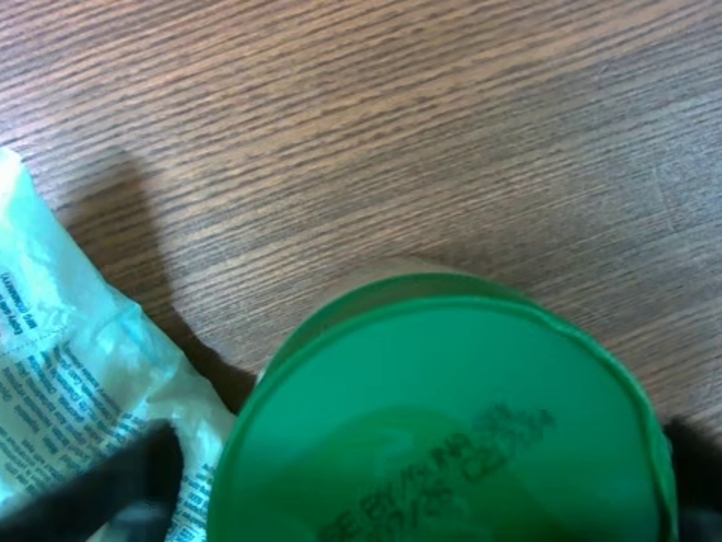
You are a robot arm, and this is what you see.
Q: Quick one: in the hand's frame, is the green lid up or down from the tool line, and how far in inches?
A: up 0.9
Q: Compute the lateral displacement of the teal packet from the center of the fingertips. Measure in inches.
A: left 3.3
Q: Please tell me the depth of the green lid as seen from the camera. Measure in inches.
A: 2.7
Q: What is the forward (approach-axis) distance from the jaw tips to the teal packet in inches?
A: 0.9
